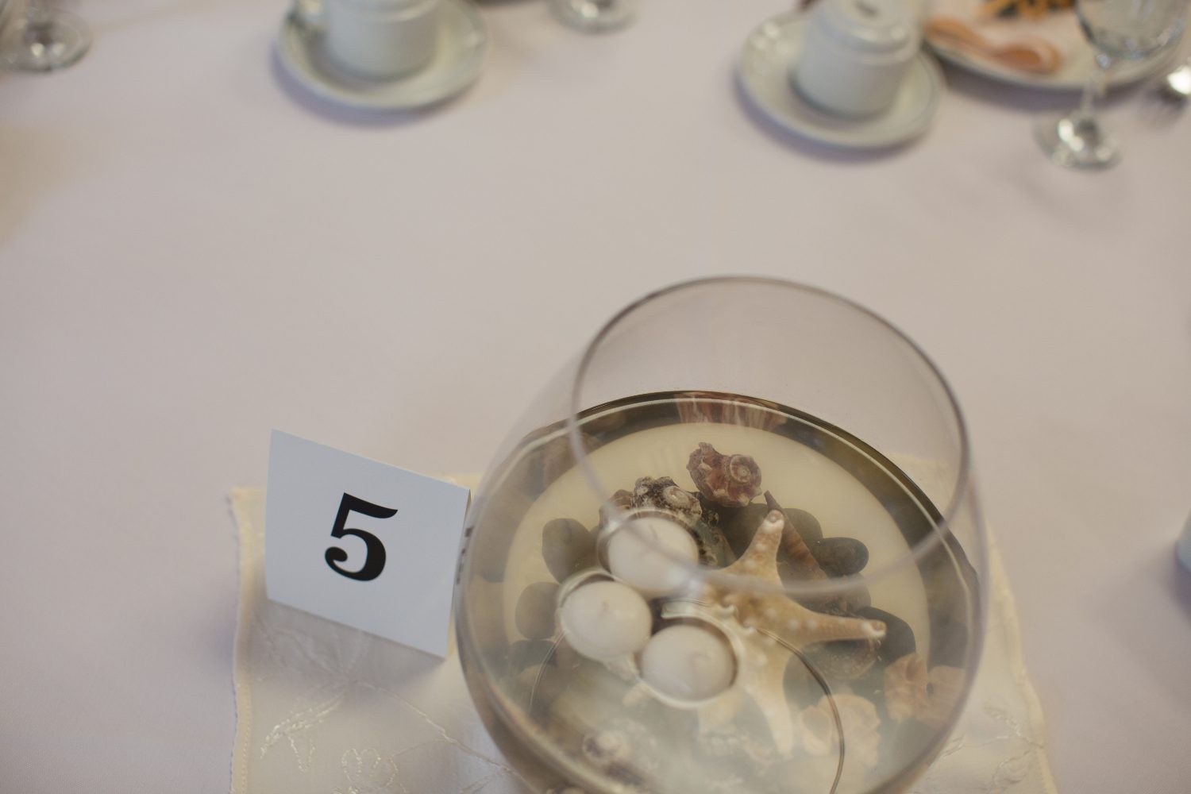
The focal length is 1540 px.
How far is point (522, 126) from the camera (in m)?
1.04
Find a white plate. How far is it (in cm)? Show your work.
Location: (1058, 37)
Edge pixels: (926, 40), (1160, 68)
Size in the image = √((1160 - 926)² + (68 - 40)²) = 236 px
Real size ≈ 16.8 cm
Depth = focal length · real size / size in the image = 1540 · 16.8 / 236 = 109.6 cm
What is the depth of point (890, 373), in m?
0.69
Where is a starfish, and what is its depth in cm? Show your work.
Location: (760, 637)
Edge pixels: (729, 722), (784, 515)
Size in the image = √((784 - 729)² + (722 - 515)²) = 214 px
Real size ≈ 8.8 cm
Depth = focal length · real size / size in the image = 1540 · 8.8 / 214 = 63.3 cm
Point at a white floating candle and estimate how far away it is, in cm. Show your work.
Location: (605, 620)
Edge pixels: (559, 615), (652, 625)
Size in the image = √((652 - 559)² + (625 - 615)²) = 94 px
Real size ≈ 3.8 cm
Depth = focal length · real size / size in the image = 1540 · 3.8 / 94 = 62.3 cm
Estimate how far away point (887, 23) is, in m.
1.00
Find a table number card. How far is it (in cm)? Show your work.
Location: (362, 541)
Edge pixels: (269, 468), (448, 610)
Size in the image = √((448 - 269)² + (610 - 468)²) = 228 px
Real size ≈ 10.6 cm
Depth = focal length · real size / size in the image = 1540 · 10.6 / 228 = 71.6 cm
